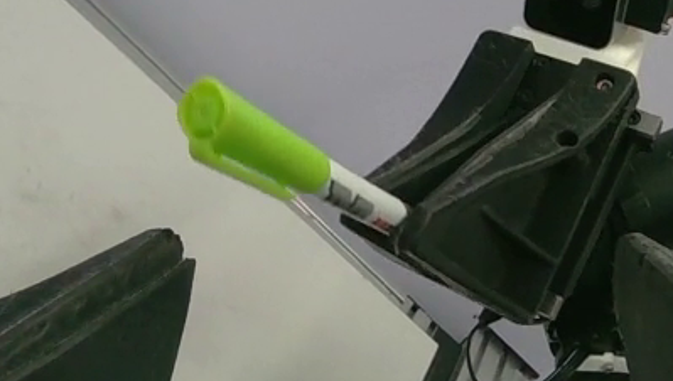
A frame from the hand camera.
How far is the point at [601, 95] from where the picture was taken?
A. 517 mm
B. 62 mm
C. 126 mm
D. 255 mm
D.

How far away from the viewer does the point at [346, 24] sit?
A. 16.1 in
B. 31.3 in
B.

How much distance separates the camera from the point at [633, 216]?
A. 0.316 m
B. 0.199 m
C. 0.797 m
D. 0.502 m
A.

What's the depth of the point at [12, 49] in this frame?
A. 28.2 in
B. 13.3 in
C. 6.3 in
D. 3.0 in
A.

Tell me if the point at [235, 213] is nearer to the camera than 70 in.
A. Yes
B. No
A.

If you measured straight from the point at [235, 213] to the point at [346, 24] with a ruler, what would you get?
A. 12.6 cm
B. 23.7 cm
B.

